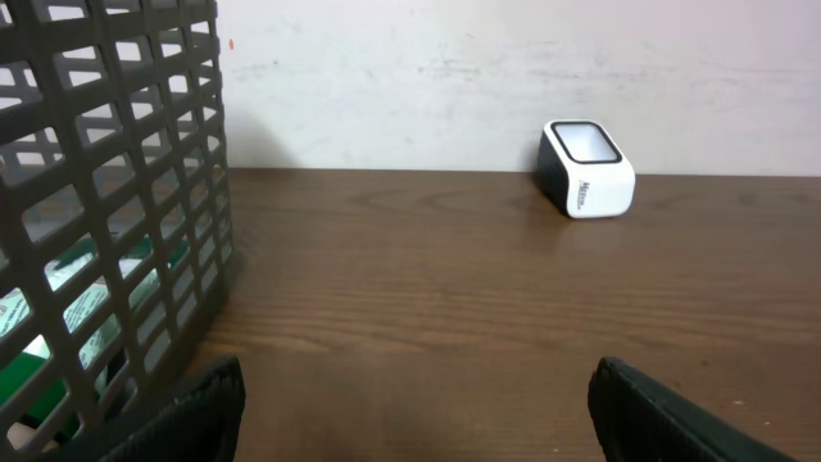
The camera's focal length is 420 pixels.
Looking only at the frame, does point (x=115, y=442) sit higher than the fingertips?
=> no
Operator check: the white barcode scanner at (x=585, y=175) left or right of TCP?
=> right
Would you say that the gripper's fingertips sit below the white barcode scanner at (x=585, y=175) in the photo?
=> yes
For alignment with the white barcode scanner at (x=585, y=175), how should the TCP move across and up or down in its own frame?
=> 7.8 inches right; 3.2 inches down
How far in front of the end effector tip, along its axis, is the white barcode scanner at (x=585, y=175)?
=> 15.3 inches
